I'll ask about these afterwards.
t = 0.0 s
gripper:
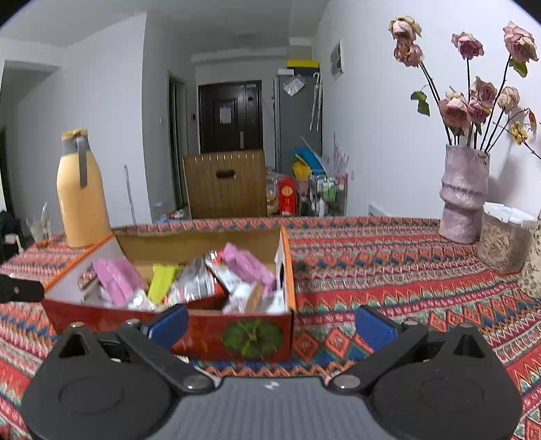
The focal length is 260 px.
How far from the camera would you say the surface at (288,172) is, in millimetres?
3058 mm
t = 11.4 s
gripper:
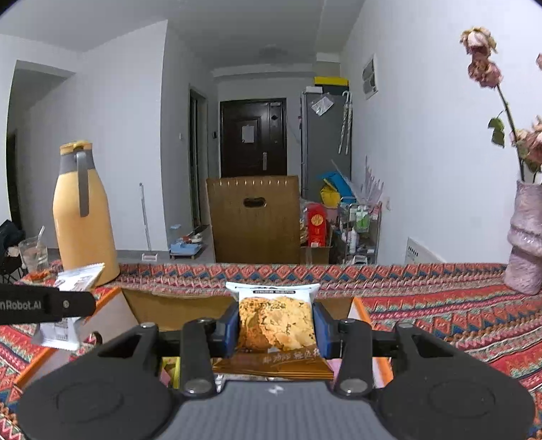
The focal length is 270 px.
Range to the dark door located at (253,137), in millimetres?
4605 mm
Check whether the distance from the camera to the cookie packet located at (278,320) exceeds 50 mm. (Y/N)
Y
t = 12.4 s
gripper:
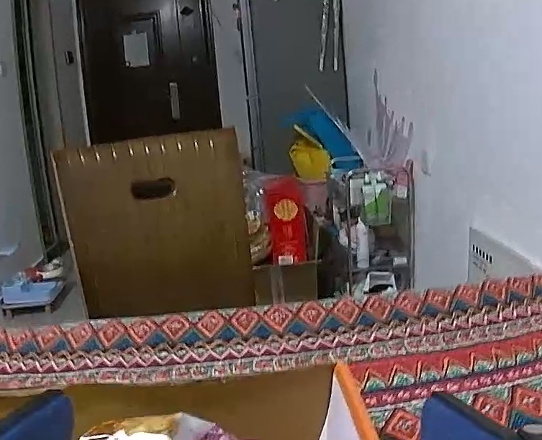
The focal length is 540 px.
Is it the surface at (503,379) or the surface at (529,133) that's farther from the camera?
The surface at (529,133)
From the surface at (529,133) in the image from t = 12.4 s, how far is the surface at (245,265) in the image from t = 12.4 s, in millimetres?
713 mm
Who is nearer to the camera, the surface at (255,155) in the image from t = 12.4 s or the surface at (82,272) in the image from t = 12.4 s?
The surface at (82,272) in the image from t = 12.4 s
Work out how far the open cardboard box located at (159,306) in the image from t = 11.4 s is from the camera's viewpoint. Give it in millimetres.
328 mm
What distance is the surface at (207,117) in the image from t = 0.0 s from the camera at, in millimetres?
4495 mm
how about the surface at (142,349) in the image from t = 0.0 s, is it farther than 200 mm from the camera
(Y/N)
N
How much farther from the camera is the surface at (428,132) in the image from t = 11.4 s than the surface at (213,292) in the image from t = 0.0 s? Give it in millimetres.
840 mm
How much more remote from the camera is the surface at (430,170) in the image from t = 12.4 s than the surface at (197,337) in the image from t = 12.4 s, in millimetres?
1254 mm
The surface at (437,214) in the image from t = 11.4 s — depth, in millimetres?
1059 mm
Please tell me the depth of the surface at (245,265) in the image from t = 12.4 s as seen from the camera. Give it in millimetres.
1156 mm
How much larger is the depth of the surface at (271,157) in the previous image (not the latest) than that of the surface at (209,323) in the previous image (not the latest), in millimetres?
4581 mm
